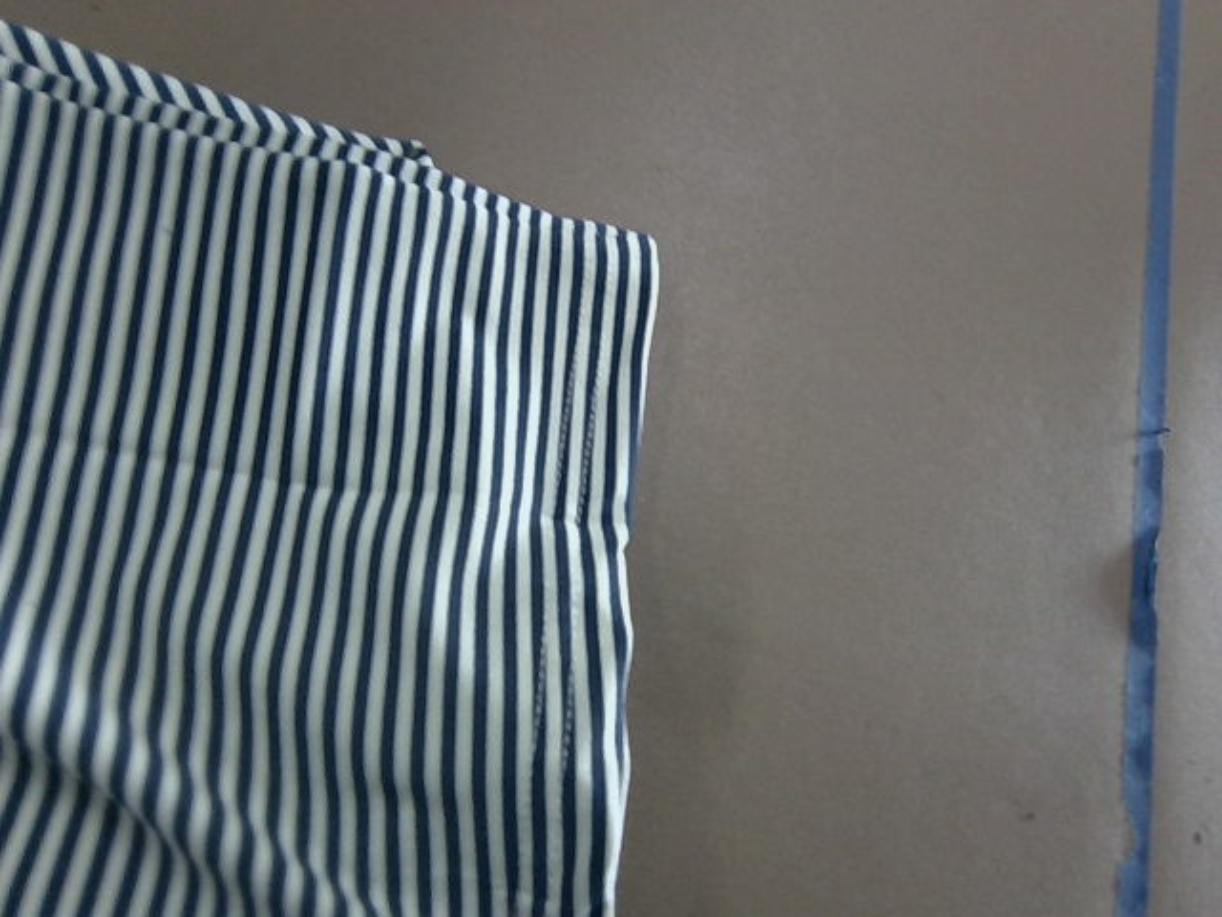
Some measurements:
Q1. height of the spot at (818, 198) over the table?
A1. approximately 0.0 centimeters

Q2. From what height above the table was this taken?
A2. approximately 21.7 centimeters

